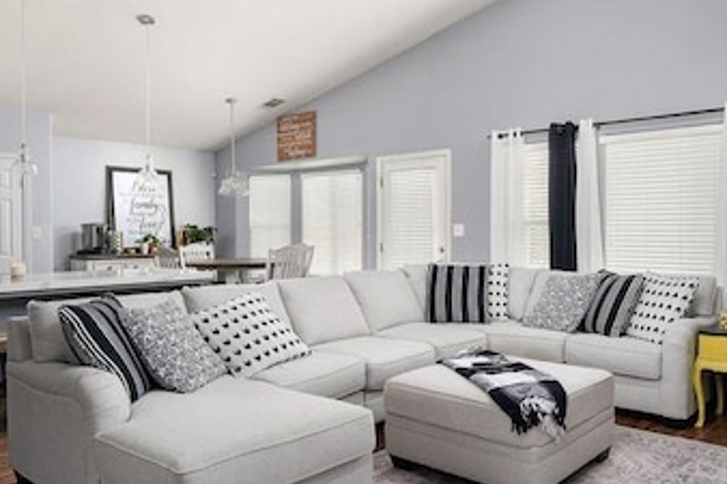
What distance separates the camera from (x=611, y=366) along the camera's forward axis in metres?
3.87

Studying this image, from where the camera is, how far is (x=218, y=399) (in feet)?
8.60

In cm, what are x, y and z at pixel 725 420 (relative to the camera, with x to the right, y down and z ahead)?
(235, 116, 383)

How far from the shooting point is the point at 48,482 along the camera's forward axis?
108 inches

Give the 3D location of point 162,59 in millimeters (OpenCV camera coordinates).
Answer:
(-1834, -1681, 5920)

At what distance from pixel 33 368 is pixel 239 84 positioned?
14.8 feet

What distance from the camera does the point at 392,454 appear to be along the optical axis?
10.2 ft

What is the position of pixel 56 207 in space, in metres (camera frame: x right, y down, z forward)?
(-3.65, -0.40, 7.75)

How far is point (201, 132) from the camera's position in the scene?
8138mm

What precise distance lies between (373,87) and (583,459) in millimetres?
4884

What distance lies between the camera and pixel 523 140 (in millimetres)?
5547

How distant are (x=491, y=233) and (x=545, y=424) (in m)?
3.27

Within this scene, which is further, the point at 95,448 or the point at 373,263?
the point at 373,263

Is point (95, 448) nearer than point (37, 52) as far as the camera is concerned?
Yes

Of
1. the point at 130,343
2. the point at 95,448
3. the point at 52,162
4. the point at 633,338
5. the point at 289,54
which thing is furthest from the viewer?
the point at 52,162

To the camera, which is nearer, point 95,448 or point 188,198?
point 95,448

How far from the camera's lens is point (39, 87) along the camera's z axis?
6.20 m

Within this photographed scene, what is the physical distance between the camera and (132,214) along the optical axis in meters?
8.28

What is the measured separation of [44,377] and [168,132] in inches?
224

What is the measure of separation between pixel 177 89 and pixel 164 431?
5.12m

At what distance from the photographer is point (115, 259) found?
7.59 meters

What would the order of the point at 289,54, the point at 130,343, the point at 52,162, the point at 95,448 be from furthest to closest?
the point at 52,162, the point at 289,54, the point at 130,343, the point at 95,448

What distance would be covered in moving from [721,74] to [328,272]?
460cm
